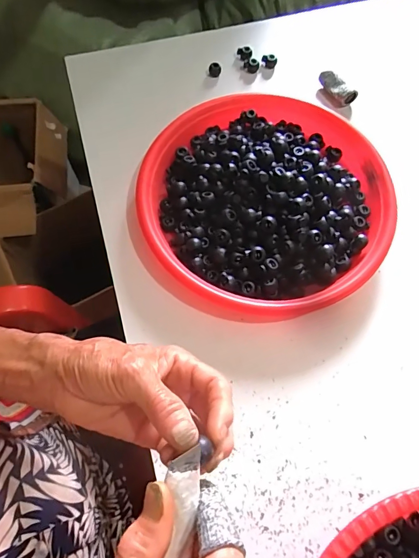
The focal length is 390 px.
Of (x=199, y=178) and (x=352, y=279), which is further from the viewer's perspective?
(x=199, y=178)

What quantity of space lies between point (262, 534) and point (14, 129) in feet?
2.868

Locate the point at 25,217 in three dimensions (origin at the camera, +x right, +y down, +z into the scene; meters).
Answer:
(-0.336, -0.113, 0.705)

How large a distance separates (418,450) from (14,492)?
12.75 inches

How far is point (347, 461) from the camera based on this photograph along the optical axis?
12.85 inches

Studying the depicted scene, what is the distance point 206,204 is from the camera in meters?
0.386

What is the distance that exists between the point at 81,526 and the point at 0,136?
81.6cm

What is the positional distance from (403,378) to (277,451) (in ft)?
0.437

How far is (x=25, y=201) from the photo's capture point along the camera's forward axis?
69.4 centimetres

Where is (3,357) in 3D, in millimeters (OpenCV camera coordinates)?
(-146, 56, 272)

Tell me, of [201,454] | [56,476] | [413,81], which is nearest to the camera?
[201,454]

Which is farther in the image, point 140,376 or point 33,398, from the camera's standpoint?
point 33,398

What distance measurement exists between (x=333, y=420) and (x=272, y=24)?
0.516m

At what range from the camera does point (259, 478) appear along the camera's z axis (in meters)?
0.320

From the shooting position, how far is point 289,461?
0.325 meters

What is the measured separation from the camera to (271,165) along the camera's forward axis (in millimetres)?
380

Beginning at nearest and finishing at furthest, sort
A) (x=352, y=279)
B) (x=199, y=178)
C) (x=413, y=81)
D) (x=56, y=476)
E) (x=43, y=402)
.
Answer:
(x=43, y=402), (x=56, y=476), (x=352, y=279), (x=199, y=178), (x=413, y=81)

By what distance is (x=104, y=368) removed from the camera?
241 millimetres

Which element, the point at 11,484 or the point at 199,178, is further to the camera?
the point at 199,178

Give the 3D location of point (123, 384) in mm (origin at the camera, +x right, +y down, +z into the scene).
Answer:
(-52, 64, 233)

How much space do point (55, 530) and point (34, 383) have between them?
122mm

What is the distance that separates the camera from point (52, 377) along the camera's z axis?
0.849 ft

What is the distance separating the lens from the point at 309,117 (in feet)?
1.422
